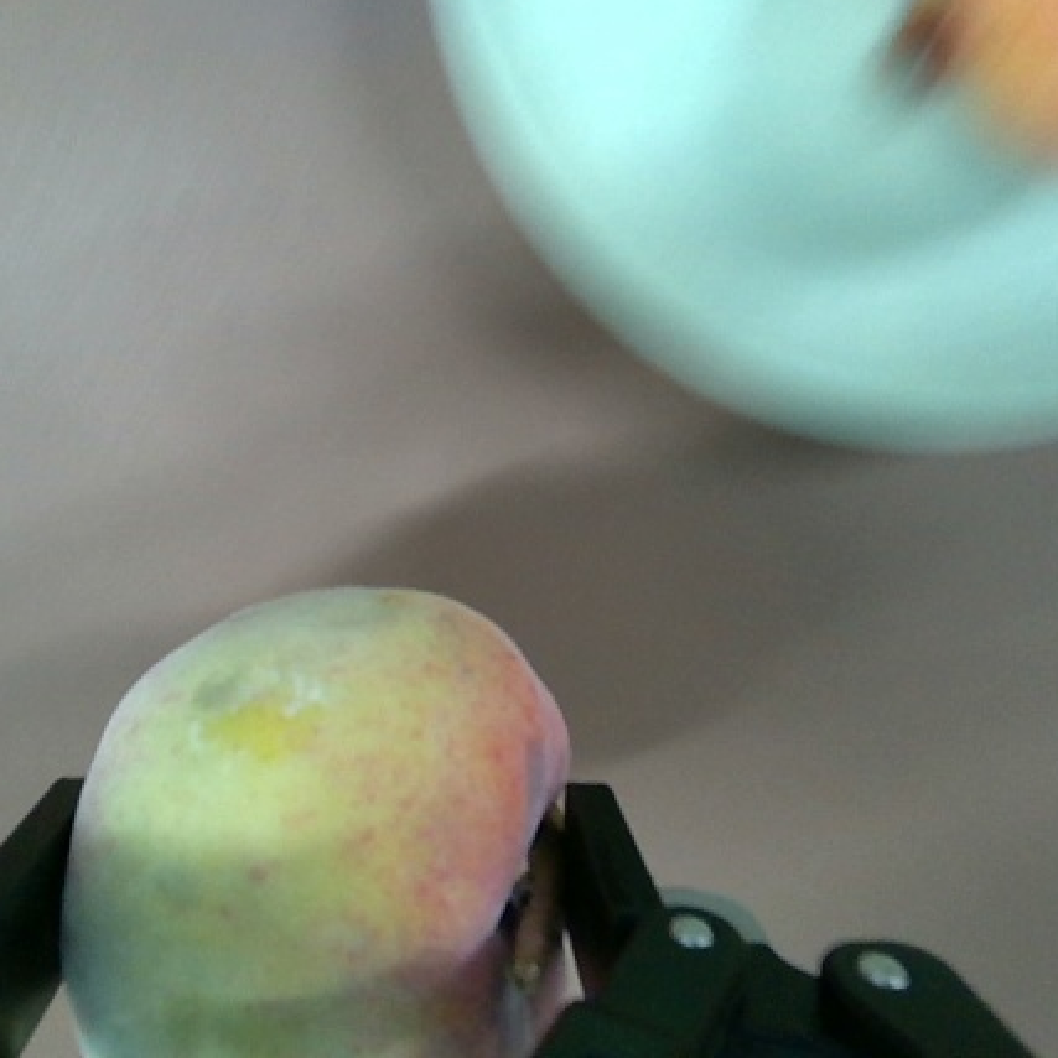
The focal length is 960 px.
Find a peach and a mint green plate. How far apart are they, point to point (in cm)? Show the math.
Peach: at (323, 791), depth ≈ 12.2 cm
Mint green plate: at (801, 234), depth ≈ 21.6 cm
Gap across the image ≈ 13.7 cm
Depth gap = 21.6 − 12.2 = 9.4 cm
Distance = √(gap across the image² + depth gap²) = √(13.7² + 9.4²) = 16.6 cm
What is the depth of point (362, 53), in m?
0.213
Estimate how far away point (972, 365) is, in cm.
21.5
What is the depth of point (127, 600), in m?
0.243
